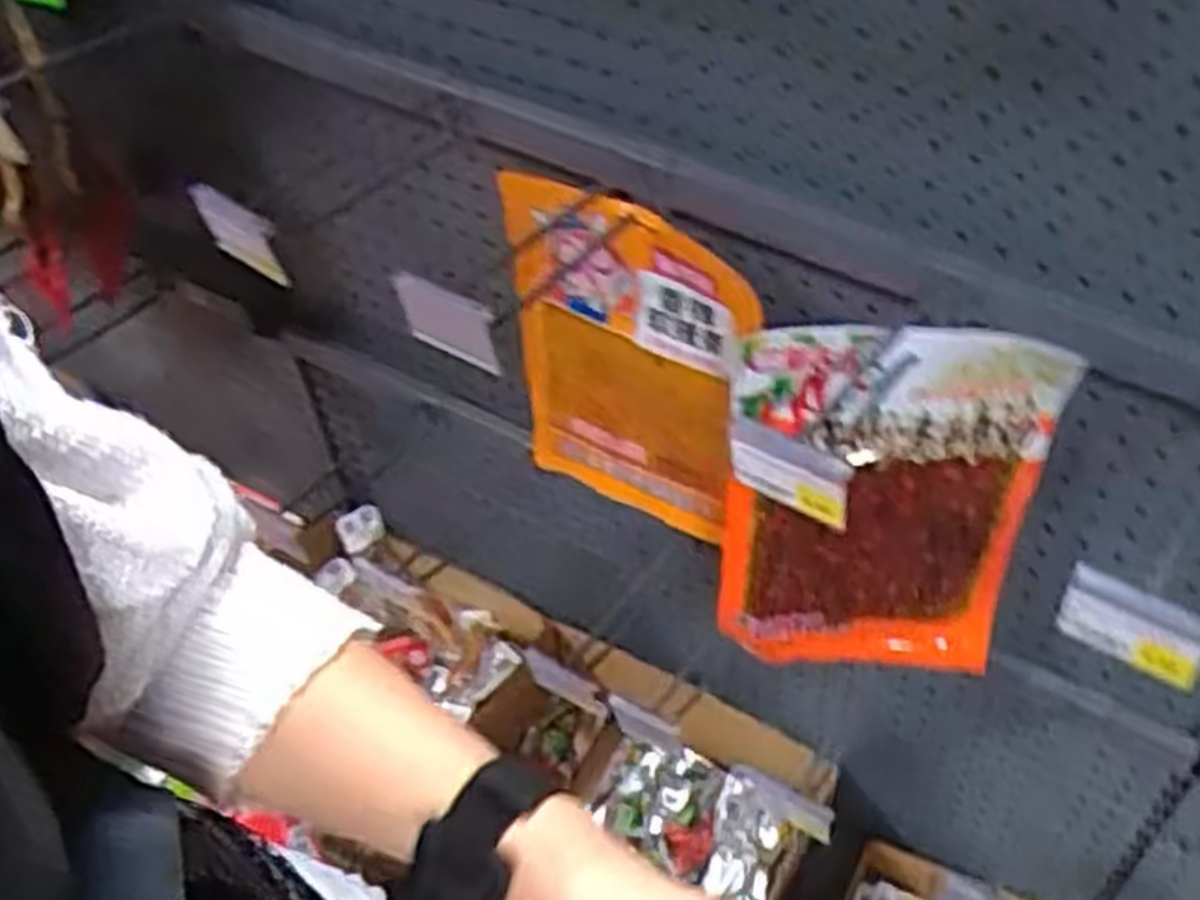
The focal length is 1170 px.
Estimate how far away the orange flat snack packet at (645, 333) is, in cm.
81.2
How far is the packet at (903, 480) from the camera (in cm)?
73.7
